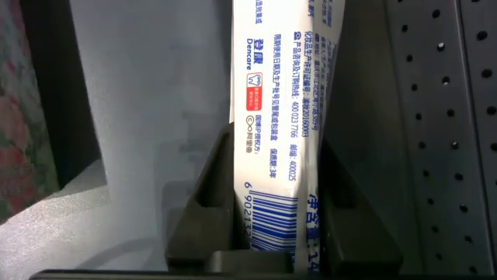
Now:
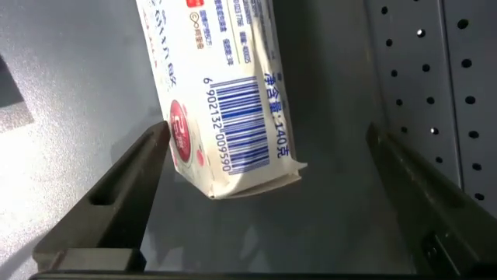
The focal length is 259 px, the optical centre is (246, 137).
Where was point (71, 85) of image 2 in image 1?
[142, 167]
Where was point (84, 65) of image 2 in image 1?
[155, 152]
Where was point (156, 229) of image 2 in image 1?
out of view
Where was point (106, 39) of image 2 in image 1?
[176, 131]
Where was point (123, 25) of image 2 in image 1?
[191, 120]
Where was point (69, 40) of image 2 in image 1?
[148, 131]
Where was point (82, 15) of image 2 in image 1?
[162, 112]
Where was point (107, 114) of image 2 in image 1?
[165, 193]
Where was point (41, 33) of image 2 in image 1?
[129, 125]
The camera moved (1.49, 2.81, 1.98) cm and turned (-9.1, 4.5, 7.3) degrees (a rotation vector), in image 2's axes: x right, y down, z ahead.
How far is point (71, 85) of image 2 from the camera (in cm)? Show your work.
Same point in image 1: (142, 167)
Lens distortion: small
Without the rotation = (142, 167) rotated by (9.1, -4.5, -7.3) degrees = (121, 141)
Disparity in y = 141 - 85 = 56 px
Pixels from centre = 141 - 137 = 4 px
Depth = (focal length · move down - pixels from centre · move ahead) / disparity = (259 · 2.81 - 4 · 1.98) / 56 = (727.79 - 7.92) / 56 = 719.87 / 56 = 12.9 cm
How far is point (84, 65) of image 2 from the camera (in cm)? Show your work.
Same point in image 1: (155, 152)
Lens distortion: small
Without the rotation = (155, 152) rotated by (9.1, -4.5, -7.3) degrees = (132, 124)
Disparity in y = 124 - 65 = 59 px
Pixels from centre = 124 - 137 = -13 px
Depth = (focal length · move down - pixels from centre · move ahead) / disparity = (259 · 2.81 - (-13) · 1.98) / 59 = (727.79 - (-25.74)) / 59 = 753.53 / 59 = 12.8 cm
